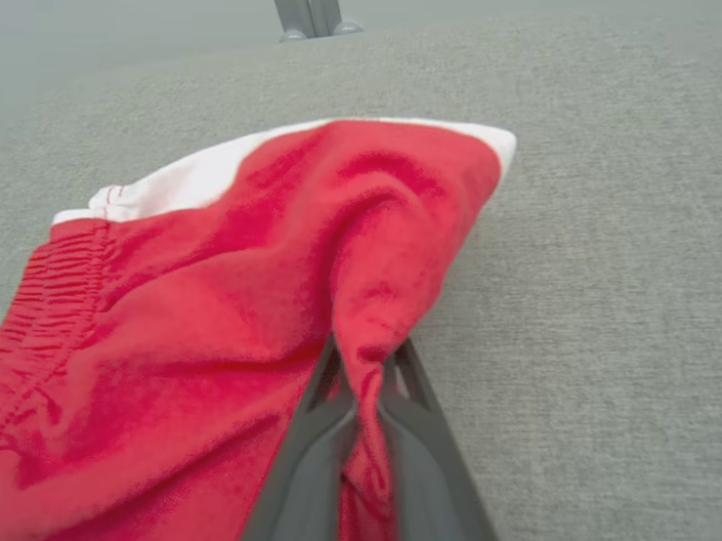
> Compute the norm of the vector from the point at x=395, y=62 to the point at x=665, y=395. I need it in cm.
About 21.4 centimetres, straight-line.
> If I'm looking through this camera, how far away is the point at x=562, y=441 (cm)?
About 13.6 centimetres from the camera.
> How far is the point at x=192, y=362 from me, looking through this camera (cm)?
That's 11.1 centimetres.
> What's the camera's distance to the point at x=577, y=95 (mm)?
Its depth is about 229 millimetres.
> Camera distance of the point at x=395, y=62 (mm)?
Maybe 274 millimetres.
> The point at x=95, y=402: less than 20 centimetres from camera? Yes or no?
yes
